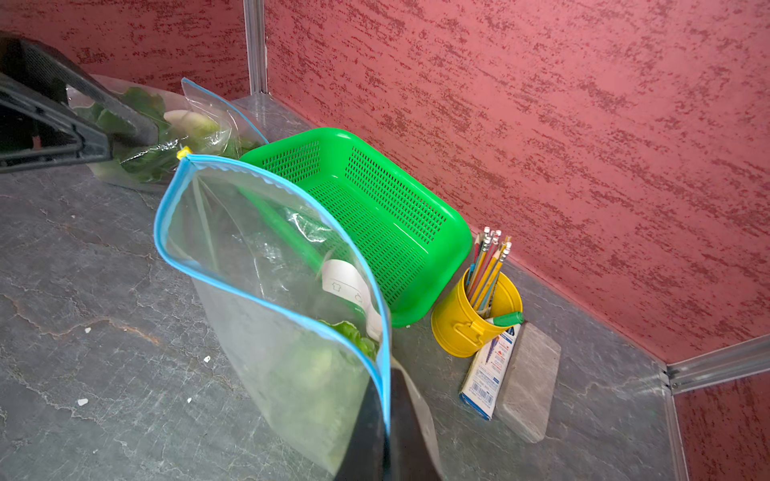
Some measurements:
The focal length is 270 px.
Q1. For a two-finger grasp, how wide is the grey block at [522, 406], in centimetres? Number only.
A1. 7.9

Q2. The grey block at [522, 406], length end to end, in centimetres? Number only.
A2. 16.0

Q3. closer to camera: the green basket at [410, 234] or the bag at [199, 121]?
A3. bag

